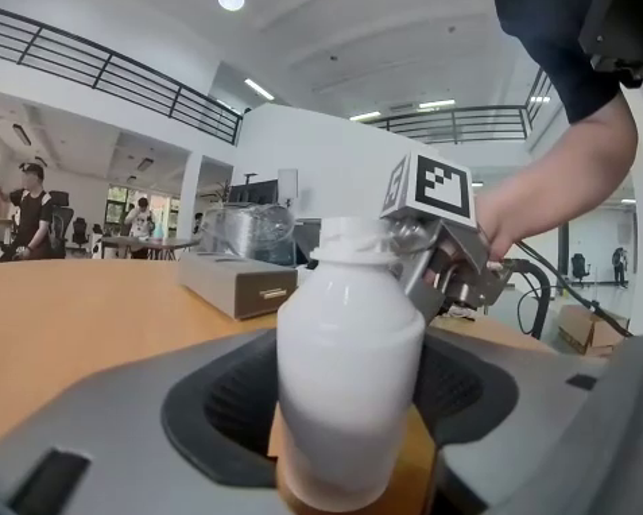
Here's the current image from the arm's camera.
**What's the distance from my viewpoint to pixel (256, 147)? Give it in feet.**
That's 15 ft.

**Checking: how far is pixel (414, 55) from my camera right now? Give it in feet.**
It's 13 ft away.

**Tell me which of pixel (266, 182) and pixel (498, 252) sits nearer to the lens.**
Pixel (498, 252) sits closer.

**Is distance camera to pixel (452, 146) smaller than 20 ft?**
yes

**What depth does the camera see pixel (469, 155) at? Give it in feet.**
It's roughly 11 ft from the lens.

**I need the actual distance from pixel (290, 115) to pixel (256, 147), not the on-screen one. Give it in feet.**
About 4 ft.

**i need the depth for pixel (290, 115)
Give it in feet.**
Close to 13 ft.

